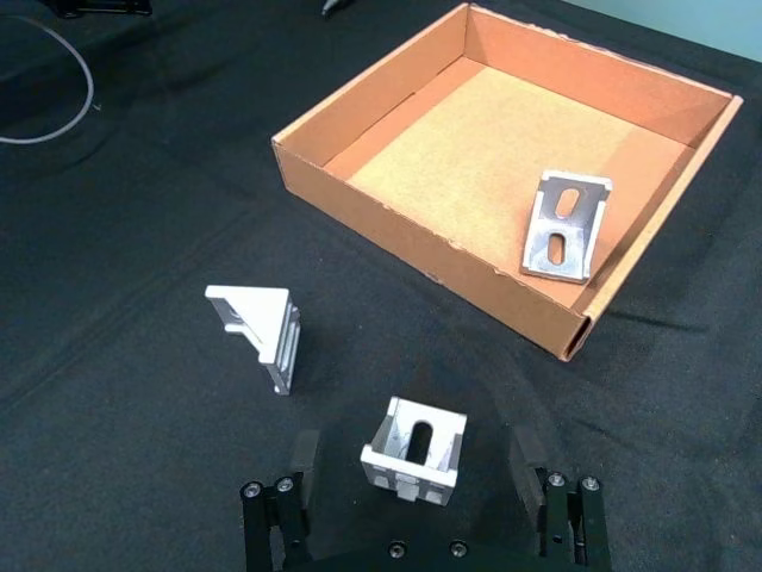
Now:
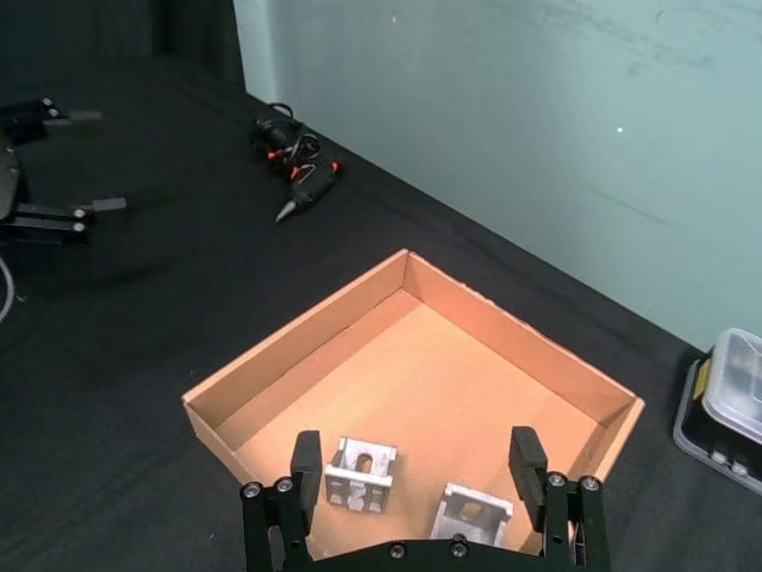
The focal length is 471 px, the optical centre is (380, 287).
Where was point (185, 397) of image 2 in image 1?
[274, 138]
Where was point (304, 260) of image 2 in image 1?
[358, 46]
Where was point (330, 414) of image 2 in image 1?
[412, 162]
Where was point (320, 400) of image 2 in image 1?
[400, 153]
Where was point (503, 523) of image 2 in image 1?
[603, 204]
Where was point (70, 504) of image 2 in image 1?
[190, 249]
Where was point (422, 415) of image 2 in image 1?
[503, 154]
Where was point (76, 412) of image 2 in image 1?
[174, 186]
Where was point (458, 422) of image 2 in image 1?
[541, 156]
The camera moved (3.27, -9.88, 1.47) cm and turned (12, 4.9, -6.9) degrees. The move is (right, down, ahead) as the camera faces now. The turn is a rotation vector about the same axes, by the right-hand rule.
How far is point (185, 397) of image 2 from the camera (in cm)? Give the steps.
Same point in image 1: (274, 138)
Lens distortion: small
With the camera's turn undone = (274, 138) rotated by (-12, -4.9, 6.9) degrees = (249, 225)
Shift in y = 225 − 397 = -172 px
Pixels from centre = 225 − 287 = -62 px
Depth = (focal length × move down − pixels from centre × move ahead) / shift = (471 × (-9.88) − (-62) × 1.47) / (-172) = (-4653.48 − (-91.14)) / (-172) = -4562.34 / (-172) = 26.5 cm
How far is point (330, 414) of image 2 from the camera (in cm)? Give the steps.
Same point in image 1: (412, 162)
Lens distortion: small
With the camera's turn undone = (412, 162) rotated by (-12, -4.9, 6.9) degrees = (380, 266)
Shift in y = 266 − 414 = -148 px
Pixels from centre = 266 − 287 = -21 px
Depth = (focal length × move down − pixels from centre × move ahead) / shift = (471 × (-9.88) − (-21) × 1.47) / (-148) = (-4653.48 − (-30.87)) / (-148) = -4622.61 / (-148) = 31.2 cm
